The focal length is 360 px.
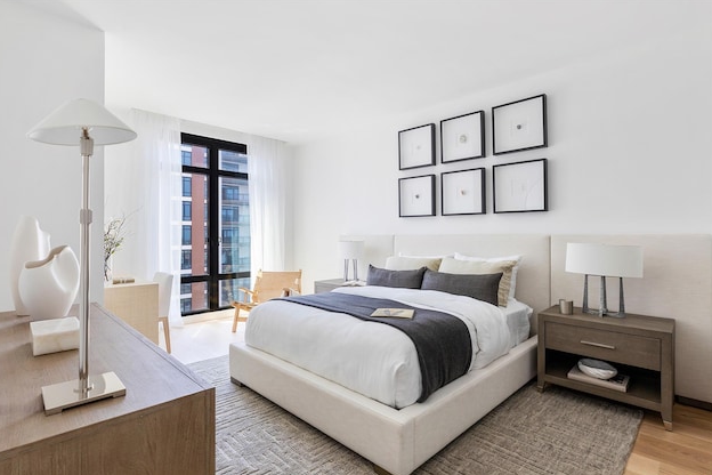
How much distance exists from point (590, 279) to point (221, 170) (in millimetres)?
4550

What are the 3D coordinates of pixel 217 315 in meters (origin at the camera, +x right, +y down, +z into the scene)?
(-1.93, 1.09, 5.01)

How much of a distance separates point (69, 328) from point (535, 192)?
335cm

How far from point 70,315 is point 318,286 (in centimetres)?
290

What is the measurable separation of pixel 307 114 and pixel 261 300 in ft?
7.59

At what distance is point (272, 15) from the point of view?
7.85 feet

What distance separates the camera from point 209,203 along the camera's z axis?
499cm

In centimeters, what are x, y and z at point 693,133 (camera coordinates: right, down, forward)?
(237, -73, 256)

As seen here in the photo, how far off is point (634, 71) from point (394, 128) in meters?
2.29

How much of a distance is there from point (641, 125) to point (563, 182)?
650mm

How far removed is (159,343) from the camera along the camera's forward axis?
3.69 meters

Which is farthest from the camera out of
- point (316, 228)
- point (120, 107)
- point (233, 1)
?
point (316, 228)

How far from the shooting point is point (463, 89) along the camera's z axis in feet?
11.5

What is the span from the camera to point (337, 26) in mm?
2510

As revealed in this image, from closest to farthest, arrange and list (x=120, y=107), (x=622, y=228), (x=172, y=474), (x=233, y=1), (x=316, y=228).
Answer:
(x=172, y=474) < (x=233, y=1) < (x=622, y=228) < (x=120, y=107) < (x=316, y=228)

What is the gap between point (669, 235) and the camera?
8.39ft

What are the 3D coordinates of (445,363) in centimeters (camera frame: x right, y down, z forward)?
(50, 70, 202)

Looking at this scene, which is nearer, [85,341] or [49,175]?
[85,341]

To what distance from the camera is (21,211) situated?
235cm

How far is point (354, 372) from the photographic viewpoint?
198cm

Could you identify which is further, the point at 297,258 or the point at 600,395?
the point at 297,258

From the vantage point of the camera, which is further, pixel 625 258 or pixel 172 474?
pixel 625 258

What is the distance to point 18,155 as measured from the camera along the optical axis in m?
2.35
